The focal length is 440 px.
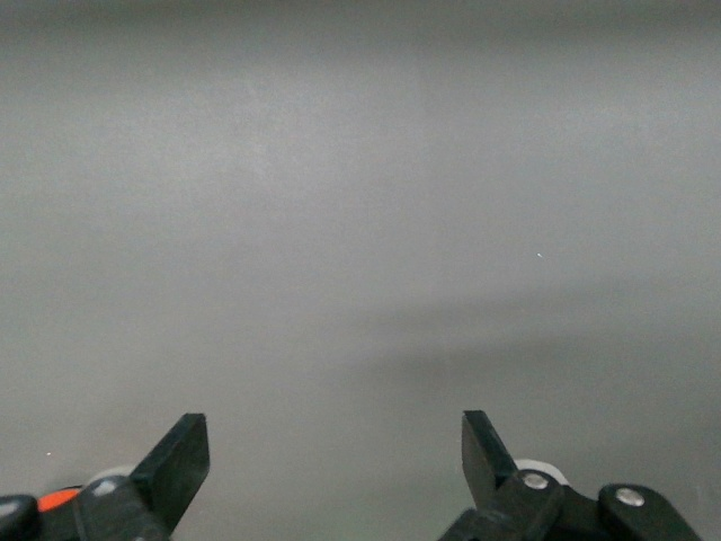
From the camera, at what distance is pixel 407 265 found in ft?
1.896

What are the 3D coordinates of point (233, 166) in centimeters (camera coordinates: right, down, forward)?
(-16.5, -13.8, 55.0)

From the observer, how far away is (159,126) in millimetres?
540

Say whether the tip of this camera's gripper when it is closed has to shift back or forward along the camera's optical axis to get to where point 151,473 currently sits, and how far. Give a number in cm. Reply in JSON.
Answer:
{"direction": "back", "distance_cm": 5.0}

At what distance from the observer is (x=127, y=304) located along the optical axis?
1.877 feet

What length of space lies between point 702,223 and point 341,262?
19.28 inches

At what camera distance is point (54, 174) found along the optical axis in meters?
0.543

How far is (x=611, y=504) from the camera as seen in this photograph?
0.312ft

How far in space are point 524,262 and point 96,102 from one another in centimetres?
58.0

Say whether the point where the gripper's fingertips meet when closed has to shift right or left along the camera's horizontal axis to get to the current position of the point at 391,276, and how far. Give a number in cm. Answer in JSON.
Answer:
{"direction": "right", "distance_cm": 4.7}

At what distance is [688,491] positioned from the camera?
646mm

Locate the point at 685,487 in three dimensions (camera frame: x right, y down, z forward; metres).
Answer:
(0.478, 0.316, 0.645)

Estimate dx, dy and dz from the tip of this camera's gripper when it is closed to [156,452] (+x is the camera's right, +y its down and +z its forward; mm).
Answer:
(-49, -12, -40)

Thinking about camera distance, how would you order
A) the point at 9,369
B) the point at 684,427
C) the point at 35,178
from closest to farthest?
the point at 35,178 → the point at 9,369 → the point at 684,427

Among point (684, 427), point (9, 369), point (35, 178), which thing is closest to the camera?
point (35, 178)

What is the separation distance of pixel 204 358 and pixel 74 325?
175 millimetres

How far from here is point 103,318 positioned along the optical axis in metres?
0.574

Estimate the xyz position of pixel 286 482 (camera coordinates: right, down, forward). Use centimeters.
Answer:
(-11.0, 29.6, 61.9)

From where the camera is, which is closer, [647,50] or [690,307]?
[647,50]

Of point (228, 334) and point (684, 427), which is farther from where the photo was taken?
point (684, 427)

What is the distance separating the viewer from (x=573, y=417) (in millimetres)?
621

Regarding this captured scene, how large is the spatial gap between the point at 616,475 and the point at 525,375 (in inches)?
8.45

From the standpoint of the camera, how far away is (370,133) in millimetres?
551

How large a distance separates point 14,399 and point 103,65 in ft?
1.491

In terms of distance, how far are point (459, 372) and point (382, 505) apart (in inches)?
8.93

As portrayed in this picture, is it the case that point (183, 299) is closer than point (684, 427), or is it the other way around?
point (183, 299)

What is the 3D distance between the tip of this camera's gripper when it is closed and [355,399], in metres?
0.453
